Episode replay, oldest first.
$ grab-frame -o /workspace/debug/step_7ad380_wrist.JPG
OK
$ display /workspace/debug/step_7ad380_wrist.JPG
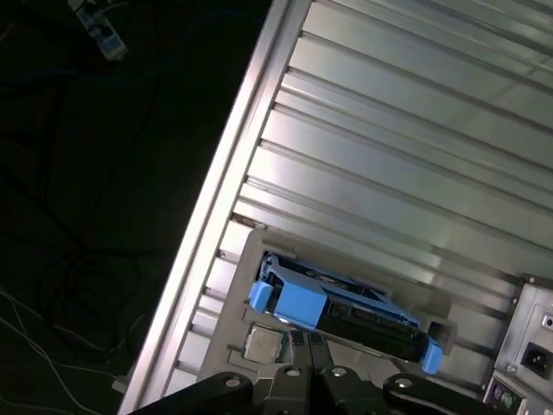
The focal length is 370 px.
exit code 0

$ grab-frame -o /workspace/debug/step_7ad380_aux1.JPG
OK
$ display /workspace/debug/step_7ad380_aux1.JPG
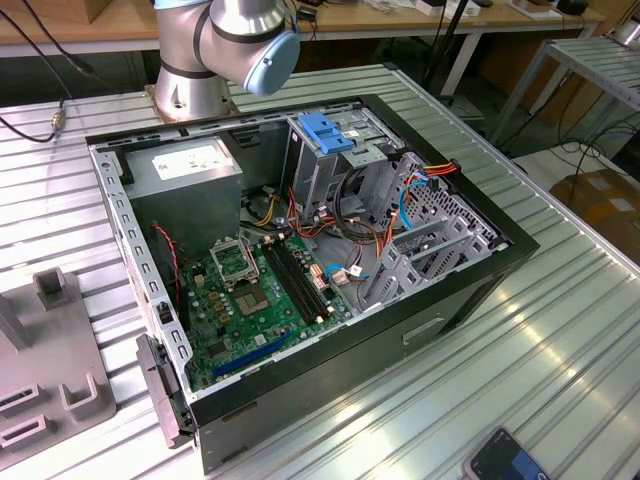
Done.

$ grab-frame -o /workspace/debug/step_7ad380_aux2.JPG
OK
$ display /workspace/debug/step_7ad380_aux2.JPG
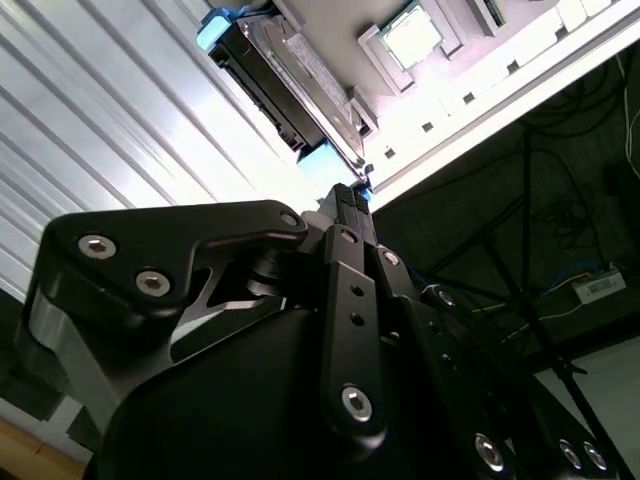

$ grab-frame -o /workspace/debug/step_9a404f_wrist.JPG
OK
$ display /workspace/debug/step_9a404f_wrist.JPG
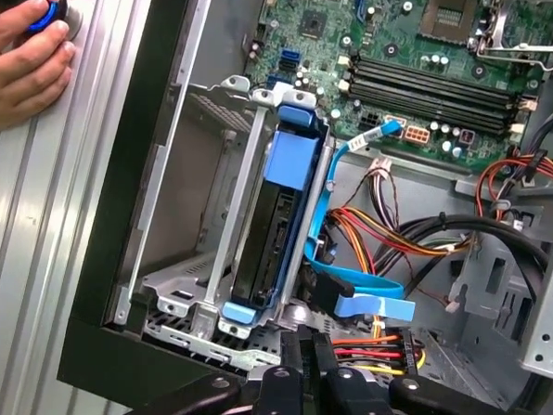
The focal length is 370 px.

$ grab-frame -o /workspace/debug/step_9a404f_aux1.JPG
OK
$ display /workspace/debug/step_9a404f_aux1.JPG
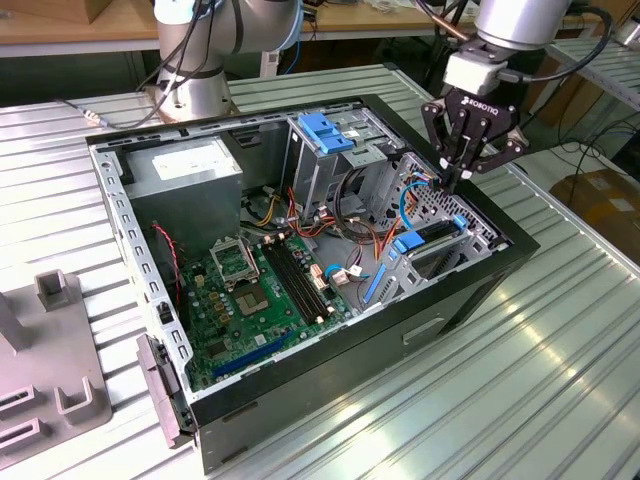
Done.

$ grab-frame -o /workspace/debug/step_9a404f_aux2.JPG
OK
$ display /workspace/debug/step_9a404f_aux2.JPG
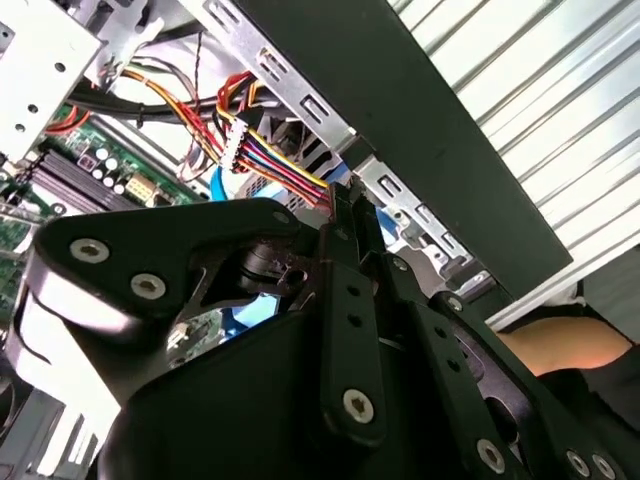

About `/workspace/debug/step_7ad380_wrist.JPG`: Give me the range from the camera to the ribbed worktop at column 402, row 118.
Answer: About 37.5cm.
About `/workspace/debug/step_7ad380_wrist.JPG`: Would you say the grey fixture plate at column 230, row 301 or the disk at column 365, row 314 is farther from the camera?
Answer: The grey fixture plate is deeper.
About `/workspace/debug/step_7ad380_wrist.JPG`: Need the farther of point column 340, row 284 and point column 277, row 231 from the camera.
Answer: My answer is point column 277, row 231.
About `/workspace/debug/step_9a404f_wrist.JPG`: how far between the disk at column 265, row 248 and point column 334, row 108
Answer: Just about 18.0cm.
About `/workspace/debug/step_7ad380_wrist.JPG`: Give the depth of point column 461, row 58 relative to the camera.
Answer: It's roughly 37.7cm from the lens.
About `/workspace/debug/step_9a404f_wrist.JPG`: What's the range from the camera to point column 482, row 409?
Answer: That's 9.4cm.
